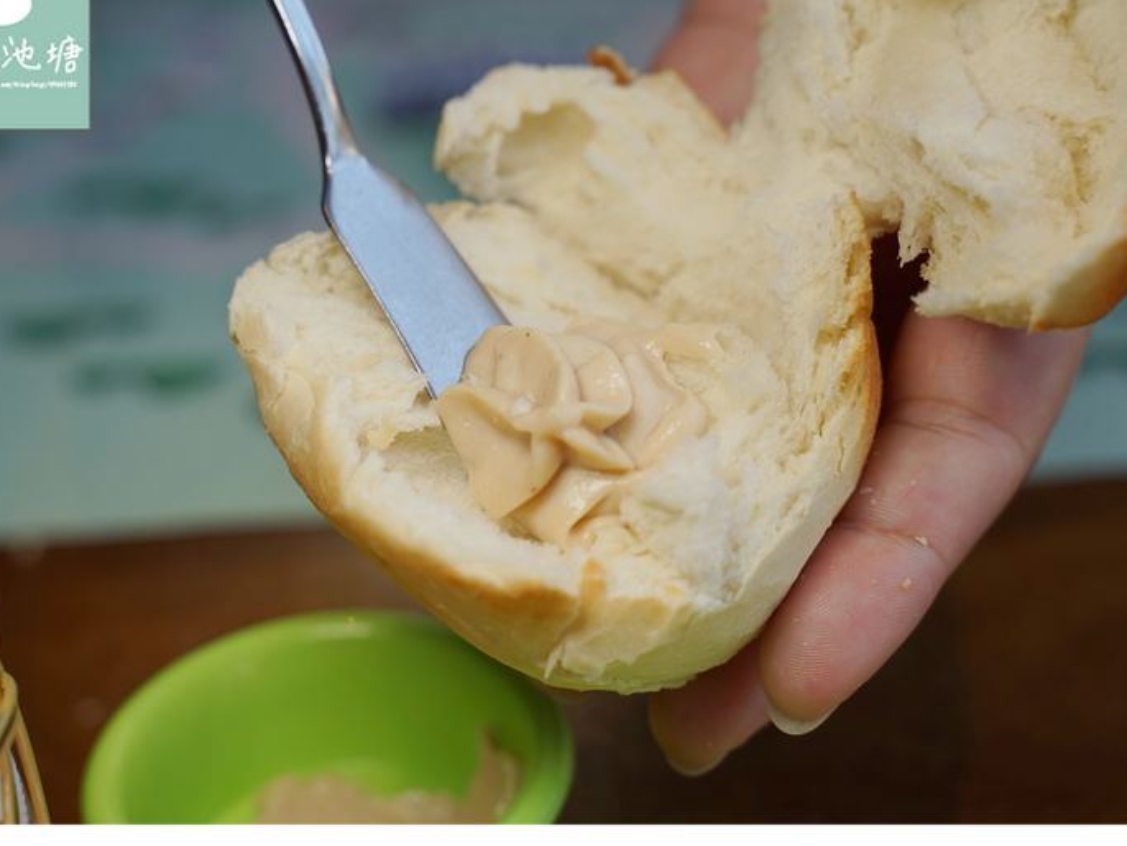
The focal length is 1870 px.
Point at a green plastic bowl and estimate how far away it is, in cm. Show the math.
Pixel: (322, 723)
Edges: (99, 740), (552, 703)
Size in the image = sqrt((552 - 99)^2 + (740 - 703)^2) = 455 px
Physical size: about 8.3 cm
Depth = focal length * physical size / size in the image = 1870 * 8.3 / 455 = 34.1 cm
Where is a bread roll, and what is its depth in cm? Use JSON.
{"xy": [723, 273], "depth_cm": 31.6}
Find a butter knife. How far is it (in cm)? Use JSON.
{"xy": [390, 229], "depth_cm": 31.4}
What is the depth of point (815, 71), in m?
0.317
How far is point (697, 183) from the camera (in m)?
0.330
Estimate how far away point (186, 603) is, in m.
0.383
